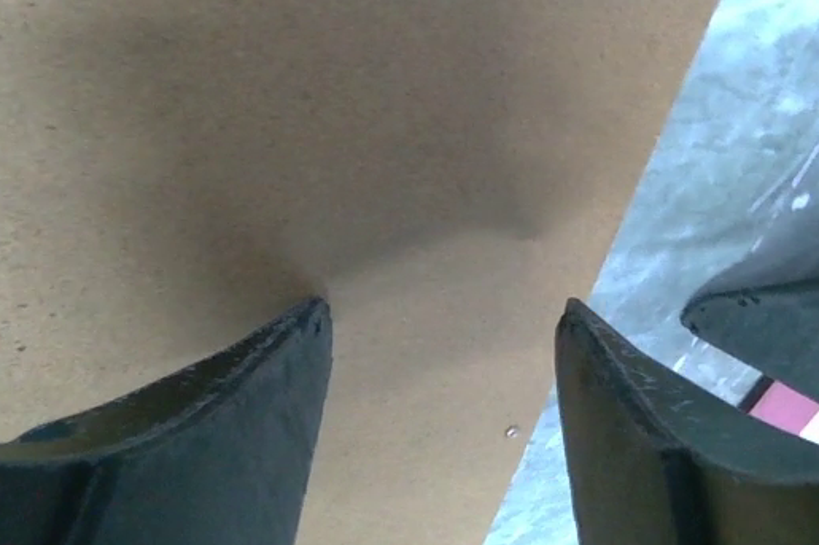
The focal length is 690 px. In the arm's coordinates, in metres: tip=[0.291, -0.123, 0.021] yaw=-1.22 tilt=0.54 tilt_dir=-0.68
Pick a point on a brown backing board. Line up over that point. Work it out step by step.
Brown backing board: pixel (331, 102)
Going straight down, the gripper lands at: (416, 274)
Offset right in the picture: about -0.016 m
Offset up in the picture: about 0.047 m
Picture right, in the arm's axes = (cos(yaw), sin(yaw)) = (cos(-1.22), sin(-1.22)) = (0.344, -0.939)
Picture up, in the arm's axes = (-sin(yaw), cos(yaw)) = (0.939, 0.344)
Move = offset right * picture right + offset up * picture up = -0.016 * (0.344, -0.939) + 0.047 * (0.939, 0.344) = (0.039, 0.031) m
Goal = tip + move = (0.291, -0.123) + (0.039, 0.031) = (0.330, -0.092) m
Length of the move = sqrt(0.039^2 + 0.031^2) = 0.050 m
Already lined up (within 0.02 m)? 0.050 >= 0.02, so no
